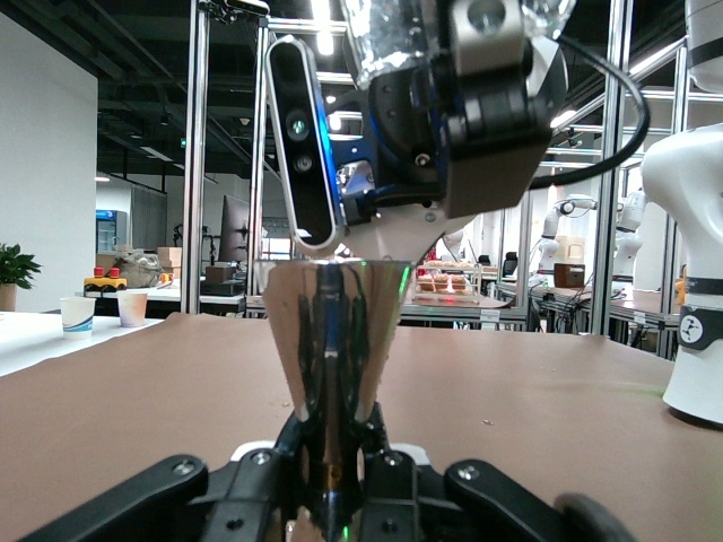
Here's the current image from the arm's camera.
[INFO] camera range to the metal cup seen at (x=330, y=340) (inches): 4.3
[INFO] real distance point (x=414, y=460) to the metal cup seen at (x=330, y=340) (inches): 1.7
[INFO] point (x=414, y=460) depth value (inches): 4.8
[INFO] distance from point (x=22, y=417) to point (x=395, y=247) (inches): 19.7
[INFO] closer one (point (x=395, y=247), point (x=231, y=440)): point (x=395, y=247)
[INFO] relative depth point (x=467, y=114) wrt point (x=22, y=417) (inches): -12.8
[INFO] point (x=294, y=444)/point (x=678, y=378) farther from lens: point (x=678, y=378)
